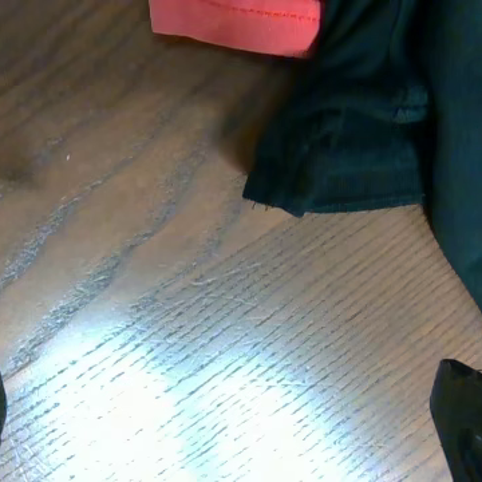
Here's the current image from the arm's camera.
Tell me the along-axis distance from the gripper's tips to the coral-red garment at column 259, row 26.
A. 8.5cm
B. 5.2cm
A

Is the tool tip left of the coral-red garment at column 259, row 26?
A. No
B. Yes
B

